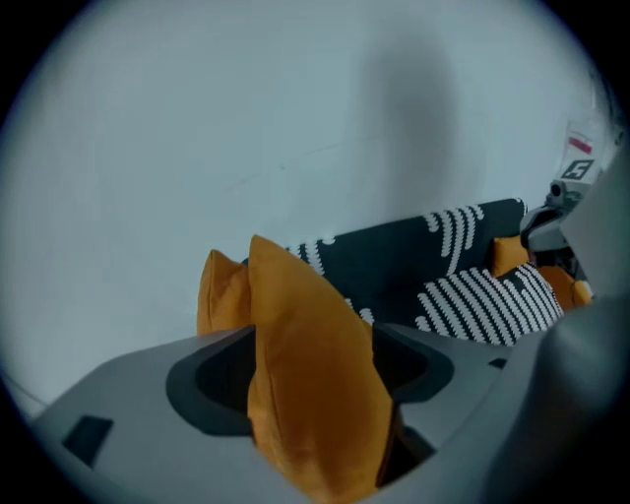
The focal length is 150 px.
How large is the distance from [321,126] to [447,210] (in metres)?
0.556

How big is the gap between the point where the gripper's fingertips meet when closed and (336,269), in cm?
44.9

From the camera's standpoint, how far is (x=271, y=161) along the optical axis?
359 mm

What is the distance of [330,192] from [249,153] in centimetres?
25.6

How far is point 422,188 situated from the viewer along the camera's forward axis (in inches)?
16.50

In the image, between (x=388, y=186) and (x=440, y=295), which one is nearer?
(x=388, y=186)

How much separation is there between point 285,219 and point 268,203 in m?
0.079

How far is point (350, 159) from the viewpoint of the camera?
36.6 centimetres

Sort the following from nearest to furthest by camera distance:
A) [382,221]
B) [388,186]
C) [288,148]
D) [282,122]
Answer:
1. [282,122]
2. [288,148]
3. [388,186]
4. [382,221]

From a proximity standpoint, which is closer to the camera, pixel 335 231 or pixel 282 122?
pixel 282 122

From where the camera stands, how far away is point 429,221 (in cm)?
46.3

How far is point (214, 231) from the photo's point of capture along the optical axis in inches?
19.42

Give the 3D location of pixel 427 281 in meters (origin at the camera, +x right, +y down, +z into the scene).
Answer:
(0.507, 0.127, 0.577)

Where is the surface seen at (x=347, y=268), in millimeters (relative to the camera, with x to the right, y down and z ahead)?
(121, 57, 553)

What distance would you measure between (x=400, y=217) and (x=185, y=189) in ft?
2.445

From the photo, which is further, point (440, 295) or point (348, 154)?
point (440, 295)

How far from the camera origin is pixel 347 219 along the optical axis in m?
0.500

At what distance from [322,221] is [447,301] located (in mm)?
612

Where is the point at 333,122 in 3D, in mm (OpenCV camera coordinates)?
(43, -325, 297)

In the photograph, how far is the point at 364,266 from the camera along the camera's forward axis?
0.547 m

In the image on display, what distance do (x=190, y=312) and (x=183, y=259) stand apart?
37.3 centimetres

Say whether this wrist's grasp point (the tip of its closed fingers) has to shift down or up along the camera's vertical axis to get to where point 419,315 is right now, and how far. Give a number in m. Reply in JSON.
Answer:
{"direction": "down", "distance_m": 0.194}

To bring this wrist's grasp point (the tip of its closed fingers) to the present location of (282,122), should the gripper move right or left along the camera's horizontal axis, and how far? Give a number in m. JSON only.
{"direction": "left", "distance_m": 0.091}

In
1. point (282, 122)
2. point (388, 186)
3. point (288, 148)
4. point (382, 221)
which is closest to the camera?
point (282, 122)

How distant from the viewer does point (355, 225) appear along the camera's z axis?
0.519 metres

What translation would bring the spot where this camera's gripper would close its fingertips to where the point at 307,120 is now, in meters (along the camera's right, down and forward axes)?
(-0.028, -0.378, 0.182)

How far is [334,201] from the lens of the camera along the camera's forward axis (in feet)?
1.488
